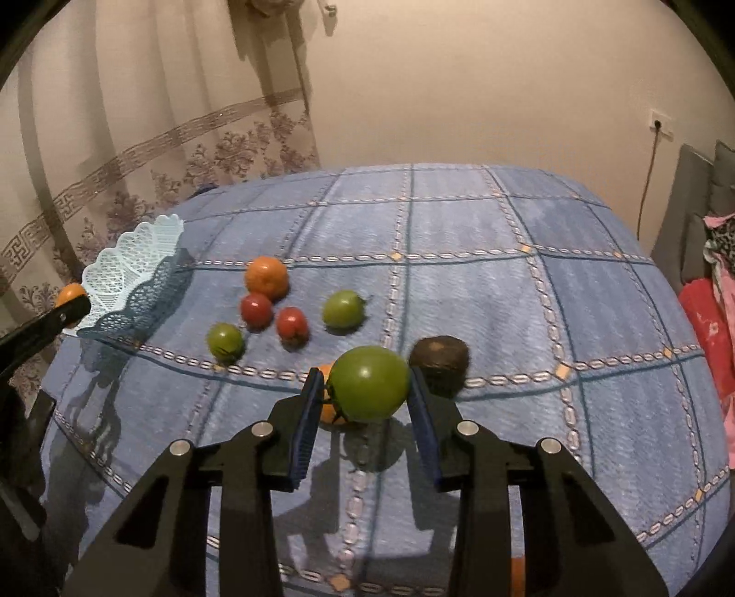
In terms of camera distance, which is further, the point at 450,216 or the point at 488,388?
the point at 450,216

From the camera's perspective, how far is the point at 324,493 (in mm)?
131

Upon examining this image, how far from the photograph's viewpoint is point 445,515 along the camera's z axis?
0.113m

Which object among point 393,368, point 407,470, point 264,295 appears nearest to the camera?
point 393,368

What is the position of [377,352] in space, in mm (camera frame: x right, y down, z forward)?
(5, 19, 110)

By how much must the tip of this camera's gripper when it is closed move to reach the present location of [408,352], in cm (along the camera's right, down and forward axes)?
(2.8, -0.2, 6.1)

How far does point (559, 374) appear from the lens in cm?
15.1

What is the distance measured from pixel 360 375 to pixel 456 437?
0.044m

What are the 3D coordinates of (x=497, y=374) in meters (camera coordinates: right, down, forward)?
(0.085, 0.047, 0.164)

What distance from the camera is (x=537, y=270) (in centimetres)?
21.6

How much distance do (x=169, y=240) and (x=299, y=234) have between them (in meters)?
0.191

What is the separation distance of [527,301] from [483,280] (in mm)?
42

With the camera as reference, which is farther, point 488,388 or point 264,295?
point 264,295

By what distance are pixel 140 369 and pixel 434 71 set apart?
1137 millimetres

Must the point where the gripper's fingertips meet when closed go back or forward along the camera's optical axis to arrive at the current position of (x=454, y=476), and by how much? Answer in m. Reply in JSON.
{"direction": "back", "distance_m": 0.070}

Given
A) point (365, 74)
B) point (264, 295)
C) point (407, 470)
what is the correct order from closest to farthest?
point (407, 470), point (264, 295), point (365, 74)

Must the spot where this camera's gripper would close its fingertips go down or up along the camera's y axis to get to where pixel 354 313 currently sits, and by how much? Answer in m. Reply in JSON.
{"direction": "up", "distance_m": 0.029}

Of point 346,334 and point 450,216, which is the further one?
point 450,216

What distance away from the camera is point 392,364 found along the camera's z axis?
10.5 centimetres

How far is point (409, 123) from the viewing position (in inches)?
35.62

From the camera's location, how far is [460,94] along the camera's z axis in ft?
2.551

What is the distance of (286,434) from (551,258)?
26.1 centimetres

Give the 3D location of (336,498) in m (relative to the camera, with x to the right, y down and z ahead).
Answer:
(-0.015, 0.108, 0.128)

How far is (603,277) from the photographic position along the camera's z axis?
19.7 cm

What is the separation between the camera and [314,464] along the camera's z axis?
0.472 feet

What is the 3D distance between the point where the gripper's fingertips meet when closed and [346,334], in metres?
0.083

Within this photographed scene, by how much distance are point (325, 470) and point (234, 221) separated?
35.3cm
